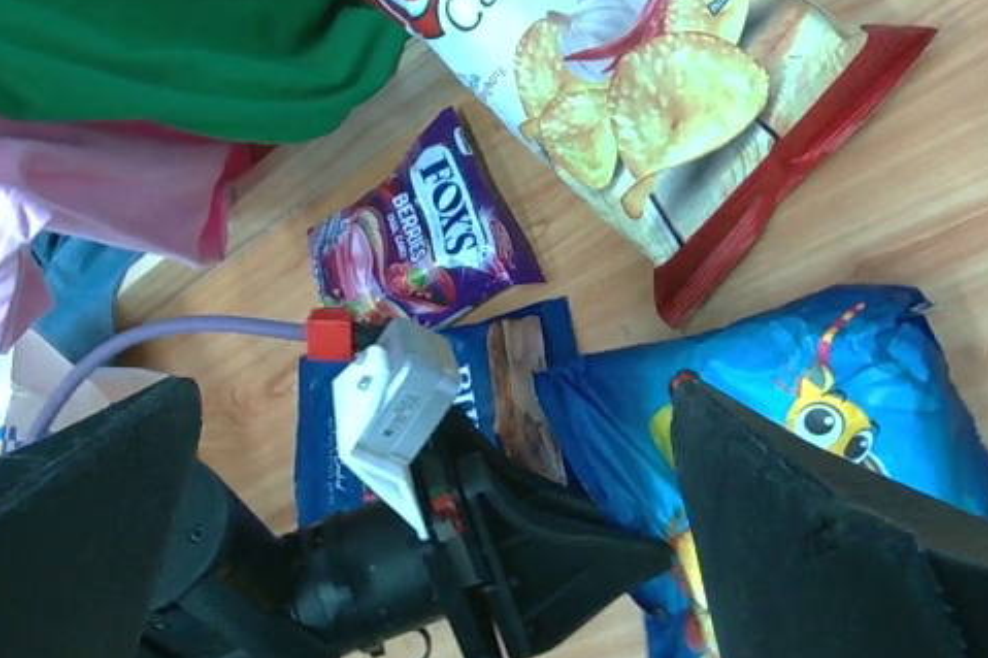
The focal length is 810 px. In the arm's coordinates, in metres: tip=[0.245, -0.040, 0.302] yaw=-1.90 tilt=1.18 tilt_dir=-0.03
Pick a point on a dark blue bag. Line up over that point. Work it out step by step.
Dark blue bag: pixel (510, 376)
Where the gripper would land: (801, 448)
Gap right in the picture ≈ -0.146 m
Gap up in the picture ≈ 0.042 m
Picture right, in the arm's axes = (cos(yaw), sin(yaw)) = (cos(-1.90), sin(-1.90)) = (-0.323, -0.946)
Picture up, in the arm's axes = (-sin(yaw), cos(yaw)) = (0.946, -0.323)
Move = gap right × picture right + gap up × picture up = -0.146 × (-0.323, -0.946) + 0.042 × (0.946, -0.323) = (0.087, 0.125) m
Target = tip + move = (0.245, -0.040) + (0.087, 0.125) = (0.332, 0.085) m
Length of the move = √(0.087² + 0.125²) = 0.152 m
Lined up to begin with (within 0.02 m)? 0.152 ≥ 0.02, so no
